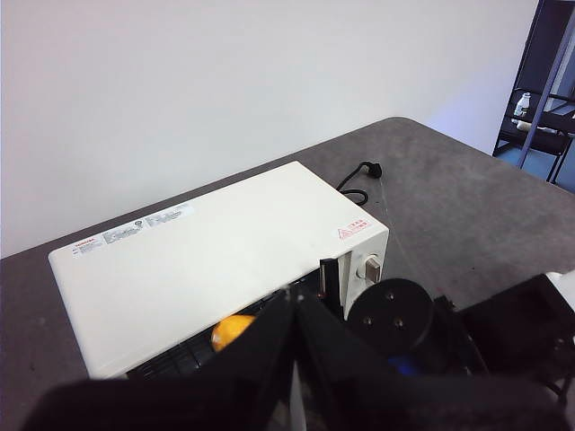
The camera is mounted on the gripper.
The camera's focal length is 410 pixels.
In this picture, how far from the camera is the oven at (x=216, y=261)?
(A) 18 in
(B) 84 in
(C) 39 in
A
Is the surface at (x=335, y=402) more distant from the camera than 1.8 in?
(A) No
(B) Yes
B
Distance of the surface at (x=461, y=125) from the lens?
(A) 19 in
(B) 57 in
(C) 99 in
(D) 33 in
B
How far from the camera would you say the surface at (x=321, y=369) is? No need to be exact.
3 in
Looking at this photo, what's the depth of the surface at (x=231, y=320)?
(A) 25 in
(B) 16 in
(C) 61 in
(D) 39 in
B
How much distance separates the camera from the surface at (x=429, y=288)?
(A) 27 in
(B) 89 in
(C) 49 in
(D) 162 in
A
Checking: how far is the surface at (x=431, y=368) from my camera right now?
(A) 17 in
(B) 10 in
B
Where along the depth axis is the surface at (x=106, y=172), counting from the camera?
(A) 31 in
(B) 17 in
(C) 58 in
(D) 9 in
A
